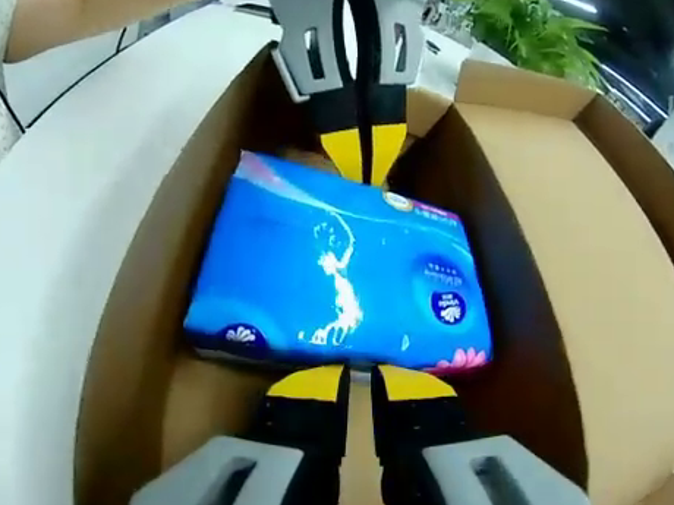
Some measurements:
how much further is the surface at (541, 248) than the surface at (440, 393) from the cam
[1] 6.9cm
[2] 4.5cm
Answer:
2
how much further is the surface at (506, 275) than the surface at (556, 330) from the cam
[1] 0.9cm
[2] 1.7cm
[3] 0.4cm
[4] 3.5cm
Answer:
4
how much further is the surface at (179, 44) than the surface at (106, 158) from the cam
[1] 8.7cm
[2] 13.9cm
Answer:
2
